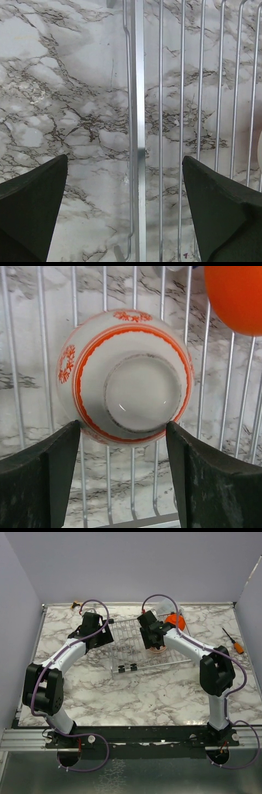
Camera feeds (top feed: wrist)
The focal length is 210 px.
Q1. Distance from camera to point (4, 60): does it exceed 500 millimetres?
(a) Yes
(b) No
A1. (b)

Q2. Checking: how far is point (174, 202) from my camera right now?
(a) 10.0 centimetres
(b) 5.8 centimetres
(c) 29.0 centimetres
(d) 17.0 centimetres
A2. (c)

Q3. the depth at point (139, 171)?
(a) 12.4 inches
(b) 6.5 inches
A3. (b)

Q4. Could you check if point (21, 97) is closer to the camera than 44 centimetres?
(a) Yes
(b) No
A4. (a)

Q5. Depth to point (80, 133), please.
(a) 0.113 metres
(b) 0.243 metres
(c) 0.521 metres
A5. (b)

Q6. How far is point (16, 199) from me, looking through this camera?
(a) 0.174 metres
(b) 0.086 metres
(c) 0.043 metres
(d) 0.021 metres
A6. (b)

